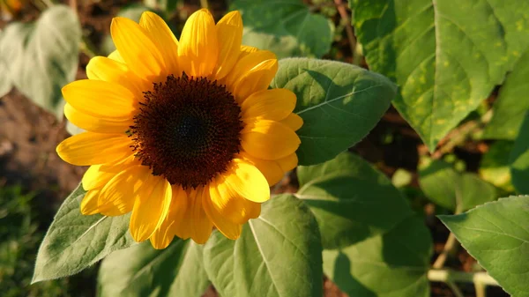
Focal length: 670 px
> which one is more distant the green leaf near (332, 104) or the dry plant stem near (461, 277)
The dry plant stem.
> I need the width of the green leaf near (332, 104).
2.2 inches.
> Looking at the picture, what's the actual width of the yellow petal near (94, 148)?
0.6 inches.
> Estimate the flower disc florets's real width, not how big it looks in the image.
2.1 inches.
